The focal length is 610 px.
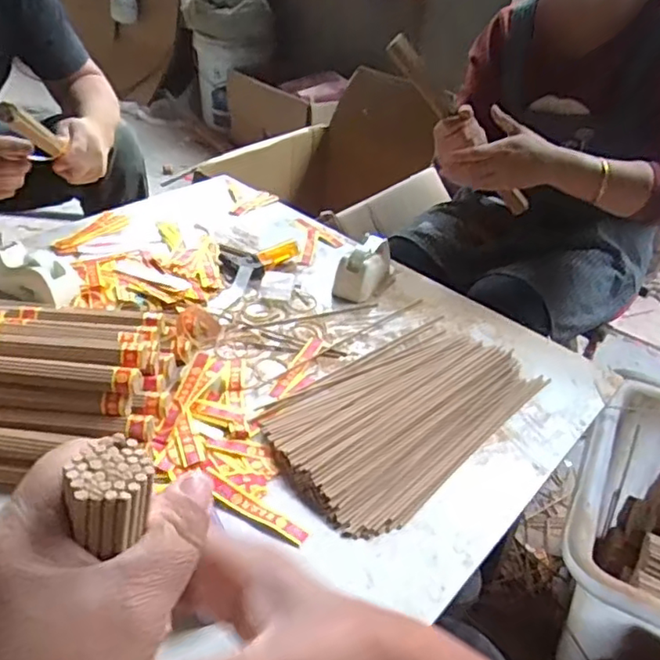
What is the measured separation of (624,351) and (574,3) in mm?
881

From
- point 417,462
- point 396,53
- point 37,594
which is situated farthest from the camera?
point 396,53

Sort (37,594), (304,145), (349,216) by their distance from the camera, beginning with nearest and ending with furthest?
(37,594) → (349,216) → (304,145)

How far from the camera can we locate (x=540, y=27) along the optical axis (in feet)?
3.256

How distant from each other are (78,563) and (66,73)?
114.4 cm

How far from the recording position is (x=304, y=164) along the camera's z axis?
148.5cm

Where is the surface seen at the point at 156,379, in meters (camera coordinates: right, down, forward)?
(-0.183, 0.052, 0.647)

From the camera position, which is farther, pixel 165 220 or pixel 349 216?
pixel 349 216

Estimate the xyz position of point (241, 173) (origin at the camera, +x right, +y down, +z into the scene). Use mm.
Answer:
(-181, -319, 1248)

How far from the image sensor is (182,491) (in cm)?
21.2

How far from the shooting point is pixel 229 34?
7.079ft

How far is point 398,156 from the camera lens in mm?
1480

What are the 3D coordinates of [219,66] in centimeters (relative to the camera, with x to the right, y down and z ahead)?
(-40.7, -97.2, 224.8)

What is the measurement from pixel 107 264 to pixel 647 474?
34.87 inches

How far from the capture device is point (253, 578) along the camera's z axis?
248mm

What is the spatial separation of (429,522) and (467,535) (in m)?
0.036

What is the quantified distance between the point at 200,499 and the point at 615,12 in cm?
101.2

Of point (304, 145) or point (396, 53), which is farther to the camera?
point (304, 145)

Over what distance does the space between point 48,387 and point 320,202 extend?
3.386 feet

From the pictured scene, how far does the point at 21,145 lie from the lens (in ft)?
2.675

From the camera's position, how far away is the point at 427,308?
88.1 centimetres

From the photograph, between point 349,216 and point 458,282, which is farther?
point 349,216

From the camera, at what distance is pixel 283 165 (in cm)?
138.9
